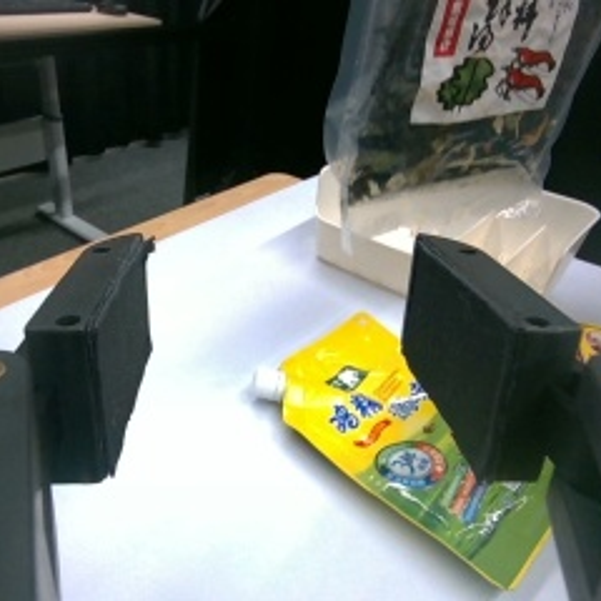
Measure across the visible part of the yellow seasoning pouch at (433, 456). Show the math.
Actual size ≈ 20.4 cm
Endpoints: (304, 348), (542, 548)
Size in pixels = √((542 - 304)² + (548 - 348)²) = 311 px
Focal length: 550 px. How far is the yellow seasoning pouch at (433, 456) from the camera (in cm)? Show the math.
Distance from the camera = focal length × actual size / size in pixels = 550 × 20.4 / 311 = 36.1 cm
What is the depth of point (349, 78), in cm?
28.2
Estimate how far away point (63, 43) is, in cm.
117.8
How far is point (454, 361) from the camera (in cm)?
9.2
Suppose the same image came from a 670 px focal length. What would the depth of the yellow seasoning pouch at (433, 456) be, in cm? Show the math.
Distance from the camera = focal length × actual size / size in pixels = 670 × 20.4 / 311 = 43.9 cm
